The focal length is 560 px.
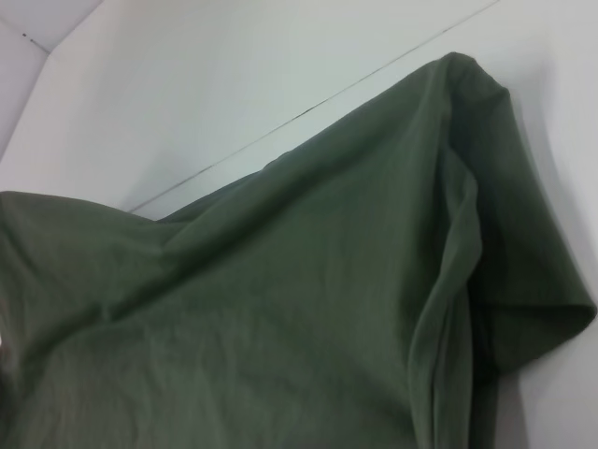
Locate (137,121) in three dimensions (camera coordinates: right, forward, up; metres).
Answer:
(-0.190, 0.650, 0.121)

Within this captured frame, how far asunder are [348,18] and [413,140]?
196 millimetres

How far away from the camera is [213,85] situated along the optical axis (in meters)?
0.56

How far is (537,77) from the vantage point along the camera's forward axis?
0.954 ft

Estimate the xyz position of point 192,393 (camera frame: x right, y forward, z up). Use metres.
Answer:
(-0.068, 0.342, -0.100)

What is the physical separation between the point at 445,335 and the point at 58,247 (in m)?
0.36

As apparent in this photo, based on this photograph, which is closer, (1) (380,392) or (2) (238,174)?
(1) (380,392)

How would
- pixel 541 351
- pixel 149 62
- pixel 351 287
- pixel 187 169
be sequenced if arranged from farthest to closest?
1. pixel 149 62
2. pixel 187 169
3. pixel 351 287
4. pixel 541 351

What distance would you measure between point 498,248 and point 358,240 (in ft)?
0.27

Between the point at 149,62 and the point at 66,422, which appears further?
the point at 149,62

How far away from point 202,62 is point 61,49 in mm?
636

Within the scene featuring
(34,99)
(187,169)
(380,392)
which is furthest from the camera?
(34,99)

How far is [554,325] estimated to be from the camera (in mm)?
226

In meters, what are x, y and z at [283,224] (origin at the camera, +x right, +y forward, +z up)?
(-0.013, 0.355, 0.002)

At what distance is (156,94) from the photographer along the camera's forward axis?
653 millimetres

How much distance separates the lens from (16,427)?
47.1cm

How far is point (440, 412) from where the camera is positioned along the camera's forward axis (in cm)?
22.8

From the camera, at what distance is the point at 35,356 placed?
19.28 inches

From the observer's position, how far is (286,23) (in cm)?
51.7

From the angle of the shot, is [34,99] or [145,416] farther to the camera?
[34,99]

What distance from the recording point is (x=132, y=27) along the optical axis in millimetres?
851

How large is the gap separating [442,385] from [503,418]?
25 millimetres

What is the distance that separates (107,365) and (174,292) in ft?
0.25
